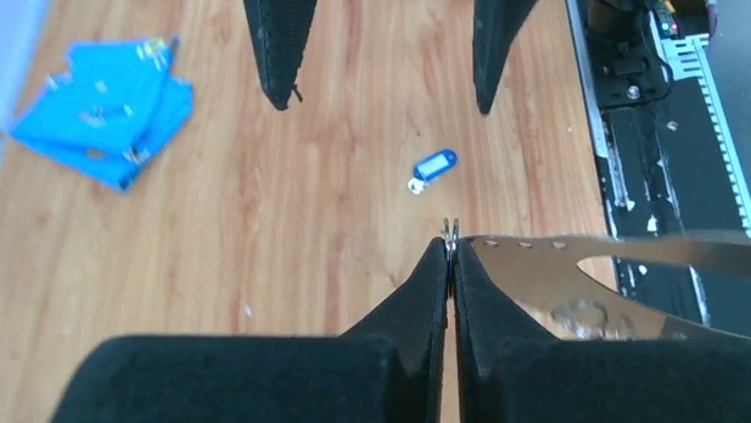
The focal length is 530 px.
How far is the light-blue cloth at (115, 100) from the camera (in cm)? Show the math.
True size ≈ 18.8 cm
Edge pixels: (68, 166), (160, 39)
Size in pixels = √((160 − 68)² + (166 − 39)²) = 157 px
Distance = focal length × true size / size in pixels = 530 × 18.8 / 157 = 63.5 cm
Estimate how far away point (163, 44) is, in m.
0.659
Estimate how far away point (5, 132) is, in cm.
65.8
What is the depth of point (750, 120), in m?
0.513
